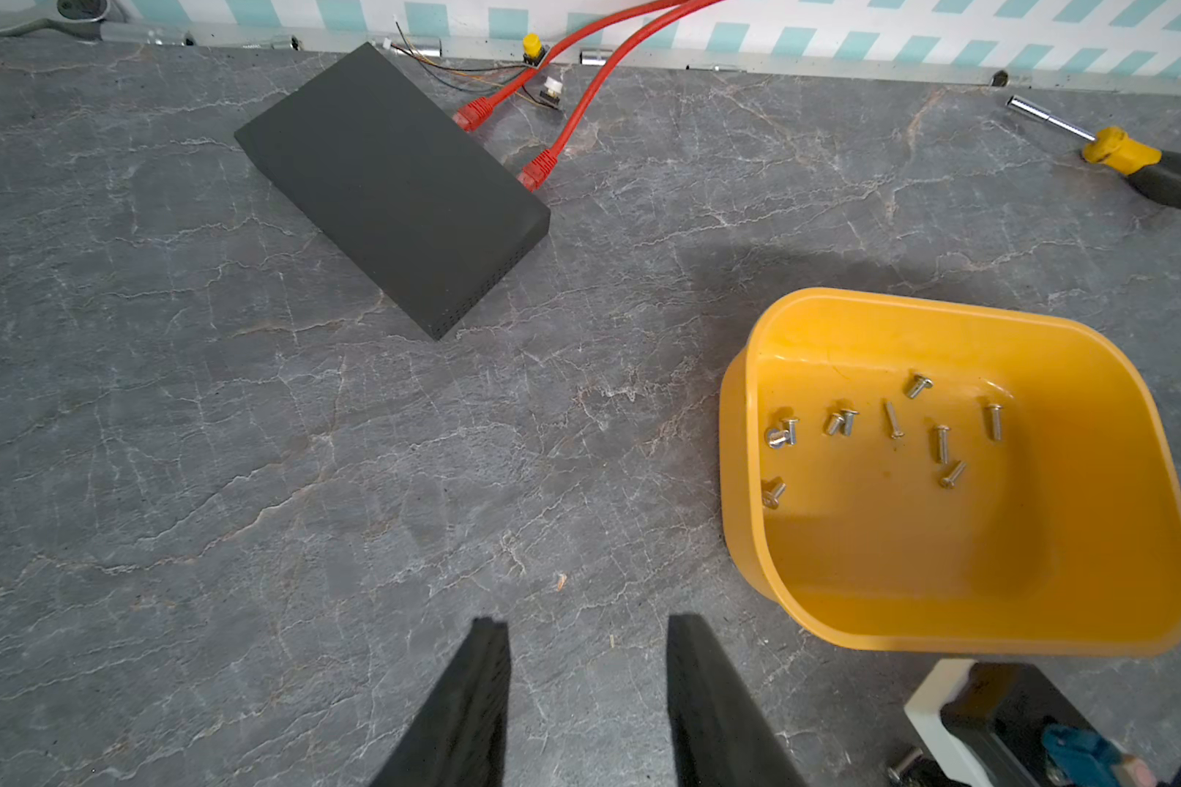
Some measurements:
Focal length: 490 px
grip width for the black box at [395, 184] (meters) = 0.100
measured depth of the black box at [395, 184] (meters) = 0.285
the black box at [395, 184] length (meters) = 0.160
